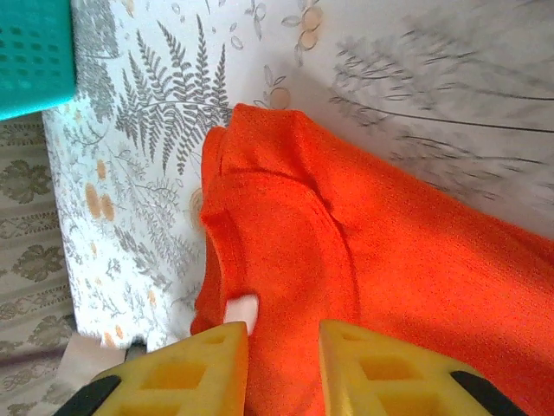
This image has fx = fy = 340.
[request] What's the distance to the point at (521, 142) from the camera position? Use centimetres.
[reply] around 10.3 cm
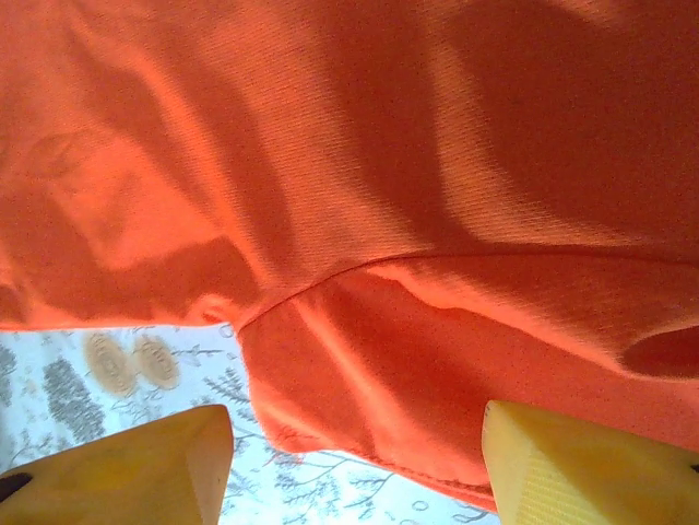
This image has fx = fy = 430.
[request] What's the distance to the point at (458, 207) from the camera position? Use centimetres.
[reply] around 11.9 cm
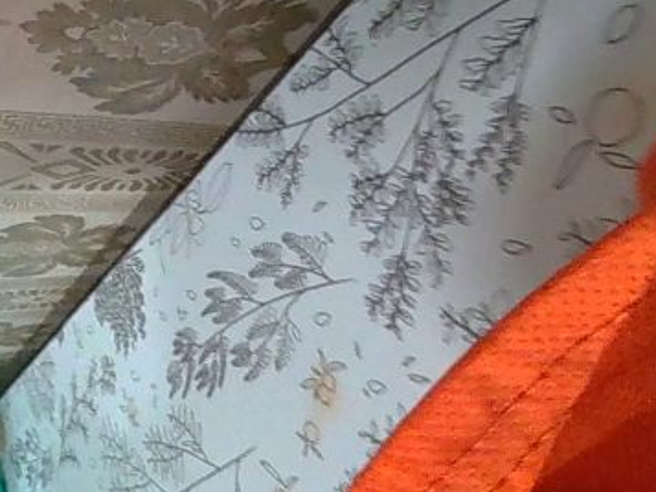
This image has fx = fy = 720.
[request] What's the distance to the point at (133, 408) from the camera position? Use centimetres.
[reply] around 28.0 cm
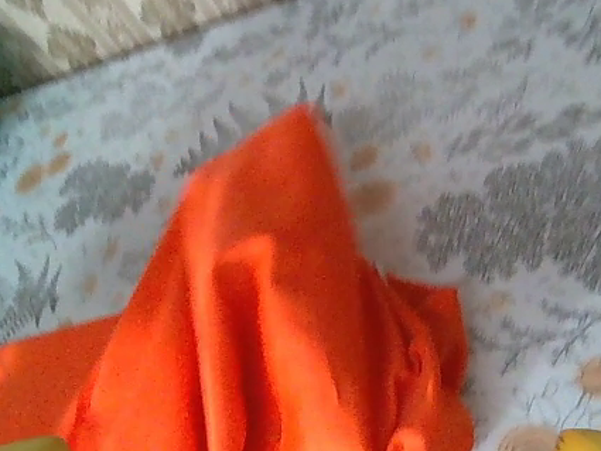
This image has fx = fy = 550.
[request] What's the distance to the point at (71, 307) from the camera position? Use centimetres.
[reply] around 47.4 cm
